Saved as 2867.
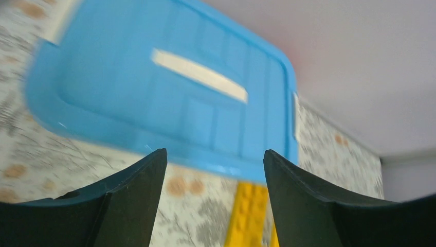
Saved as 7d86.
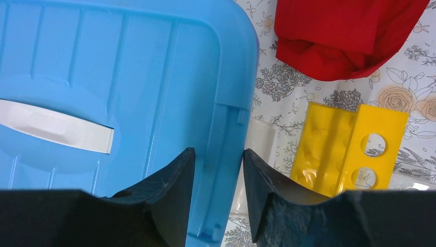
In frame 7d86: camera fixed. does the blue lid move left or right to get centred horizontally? right
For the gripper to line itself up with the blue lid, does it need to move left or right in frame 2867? left
